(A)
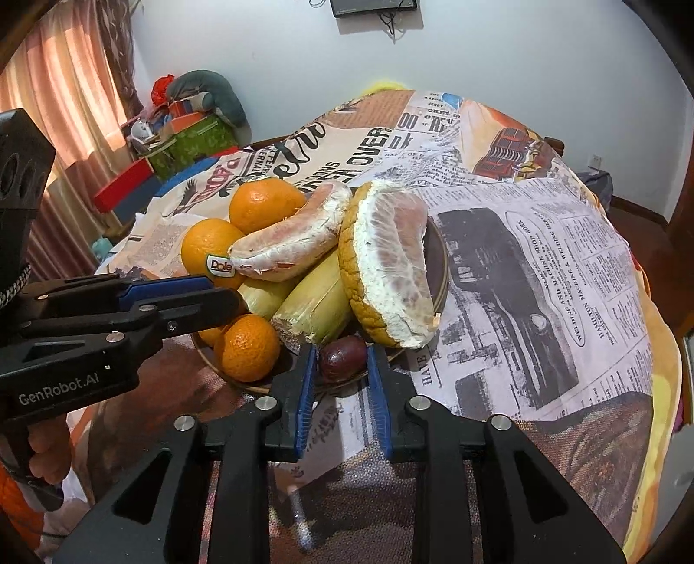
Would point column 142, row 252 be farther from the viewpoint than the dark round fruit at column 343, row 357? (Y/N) Y
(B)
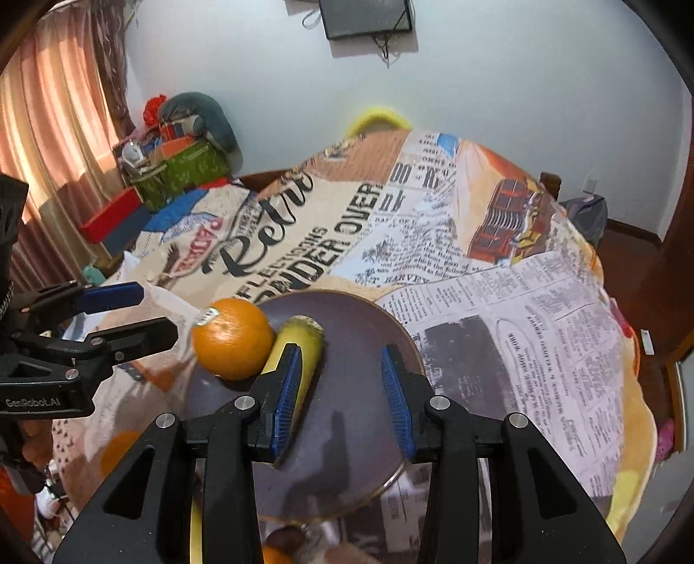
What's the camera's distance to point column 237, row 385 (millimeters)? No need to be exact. 206 millimetres
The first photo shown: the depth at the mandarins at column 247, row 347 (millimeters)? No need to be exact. 127 millimetres
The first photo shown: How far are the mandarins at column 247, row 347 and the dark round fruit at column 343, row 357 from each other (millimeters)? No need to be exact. 48 millimetres
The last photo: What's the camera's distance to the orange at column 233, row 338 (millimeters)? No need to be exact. 181 millimetres
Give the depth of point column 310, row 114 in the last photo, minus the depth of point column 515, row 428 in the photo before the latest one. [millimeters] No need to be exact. 1163 millimetres
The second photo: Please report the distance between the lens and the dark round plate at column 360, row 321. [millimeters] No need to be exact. 219 millimetres
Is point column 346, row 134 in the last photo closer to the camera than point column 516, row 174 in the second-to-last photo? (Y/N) N
